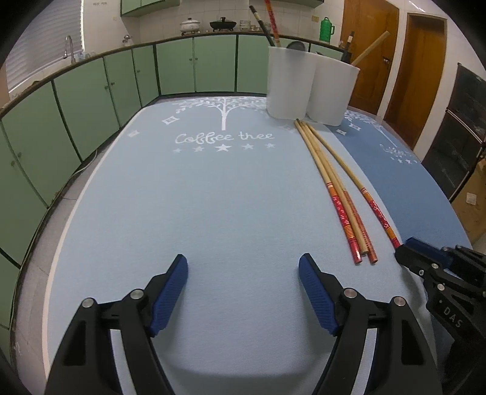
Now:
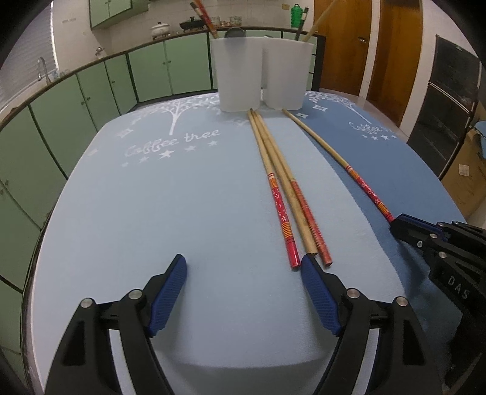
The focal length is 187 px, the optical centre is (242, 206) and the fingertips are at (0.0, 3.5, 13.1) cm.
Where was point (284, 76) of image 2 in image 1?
[330, 94]
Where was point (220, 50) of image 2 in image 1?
[279, 60]
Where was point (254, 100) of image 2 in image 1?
[302, 111]
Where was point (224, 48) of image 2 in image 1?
[284, 58]
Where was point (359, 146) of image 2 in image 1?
[385, 168]
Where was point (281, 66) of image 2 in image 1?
[330, 84]
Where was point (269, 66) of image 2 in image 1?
[319, 82]
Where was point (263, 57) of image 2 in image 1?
[315, 73]
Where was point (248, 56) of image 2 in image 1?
[304, 70]
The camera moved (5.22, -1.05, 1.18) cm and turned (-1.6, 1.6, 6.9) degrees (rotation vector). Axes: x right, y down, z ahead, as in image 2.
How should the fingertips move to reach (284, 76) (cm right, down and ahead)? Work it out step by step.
Same point in image 1: (330, 94)
Lens distortion: too large to triangulate
Depth ~ 22.7 cm
Right of the camera ~ 6.2 cm
Down from the camera ~ -19.6 cm
Offset = (right, down, depth) - fingertips = (6.2, -19.6, 22.7) - (0.0, 3.5, 13.1) = (6.2, -23.1, 9.6) cm
Would the fingertips close on that exact spot? no
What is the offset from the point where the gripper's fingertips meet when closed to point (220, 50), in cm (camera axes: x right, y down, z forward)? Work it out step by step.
Same point in image 1: (279, 60)
Lens distortion: too large to triangulate
Depth ~ 18.6 cm
Right of the camera ~ -3.1 cm
Down from the camera ~ -21.1 cm
Offset = (right, down, depth) - fingertips = (-3.1, -21.1, 18.6) - (0.0, 3.5, 13.1) = (-3.1, -24.6, 5.5) cm
Would the fingertips close on that exact spot? no
